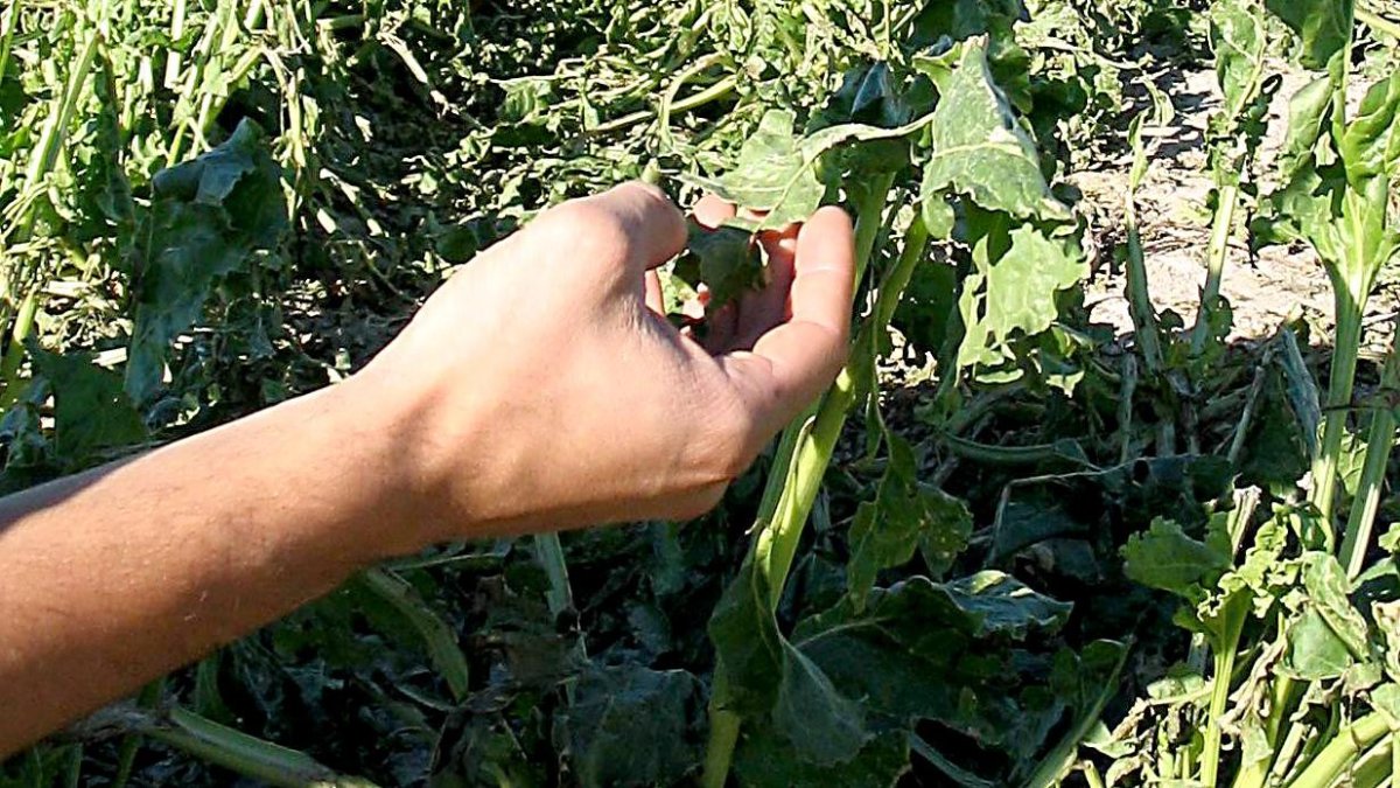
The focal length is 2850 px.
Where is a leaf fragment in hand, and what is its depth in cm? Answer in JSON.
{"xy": [721, 263], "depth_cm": 89.7}
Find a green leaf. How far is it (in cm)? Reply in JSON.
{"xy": [198, 244], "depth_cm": 107.9}
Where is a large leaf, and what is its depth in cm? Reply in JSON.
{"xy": [944, 656], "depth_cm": 99.3}
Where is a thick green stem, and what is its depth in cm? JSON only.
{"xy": [1140, 269], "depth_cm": 119.0}
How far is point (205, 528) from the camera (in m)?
0.806
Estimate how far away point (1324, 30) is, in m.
0.984
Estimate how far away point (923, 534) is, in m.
0.956
